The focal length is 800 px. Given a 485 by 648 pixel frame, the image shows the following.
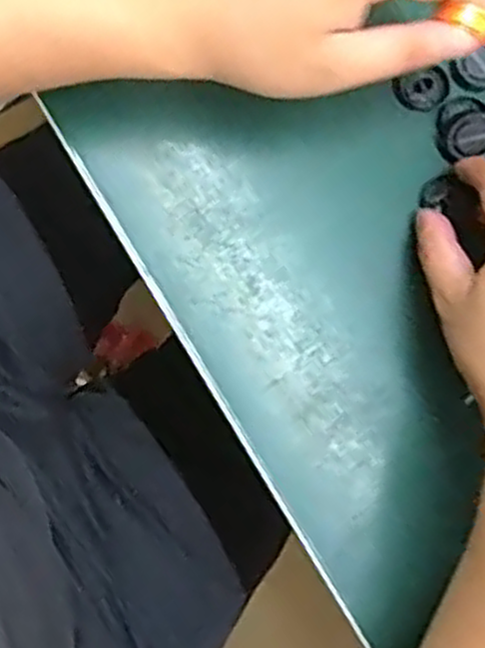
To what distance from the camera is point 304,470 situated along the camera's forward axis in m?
0.412

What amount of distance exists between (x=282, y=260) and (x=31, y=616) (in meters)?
0.226

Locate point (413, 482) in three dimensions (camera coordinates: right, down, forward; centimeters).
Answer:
(7.9, 7.2, 42.1)

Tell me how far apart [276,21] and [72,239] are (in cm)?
56.8

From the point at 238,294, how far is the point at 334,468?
0.094 m

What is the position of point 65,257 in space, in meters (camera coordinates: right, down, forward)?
(-0.191, -0.072, 0.847)

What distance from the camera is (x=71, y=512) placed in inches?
21.51

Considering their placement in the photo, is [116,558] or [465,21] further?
[116,558]

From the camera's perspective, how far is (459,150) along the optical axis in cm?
41.0

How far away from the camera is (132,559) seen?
21.85 inches

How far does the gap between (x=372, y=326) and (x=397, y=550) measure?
0.103m

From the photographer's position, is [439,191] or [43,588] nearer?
[439,191]

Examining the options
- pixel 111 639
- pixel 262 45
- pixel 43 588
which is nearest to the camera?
pixel 262 45

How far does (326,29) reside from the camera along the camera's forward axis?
0.314 metres

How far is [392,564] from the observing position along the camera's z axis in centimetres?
41.4

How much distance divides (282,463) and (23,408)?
0.729 feet

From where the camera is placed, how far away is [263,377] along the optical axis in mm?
409

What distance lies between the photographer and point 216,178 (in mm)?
405

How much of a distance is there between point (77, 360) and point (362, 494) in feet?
0.822

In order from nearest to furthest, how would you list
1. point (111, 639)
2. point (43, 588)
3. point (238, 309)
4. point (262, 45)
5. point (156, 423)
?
point (262, 45) → point (238, 309) → point (43, 588) → point (111, 639) → point (156, 423)

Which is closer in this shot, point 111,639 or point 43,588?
point 43,588

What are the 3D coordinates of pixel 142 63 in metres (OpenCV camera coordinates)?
(-0.043, -0.113, 0.331)

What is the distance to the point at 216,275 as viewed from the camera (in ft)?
1.326
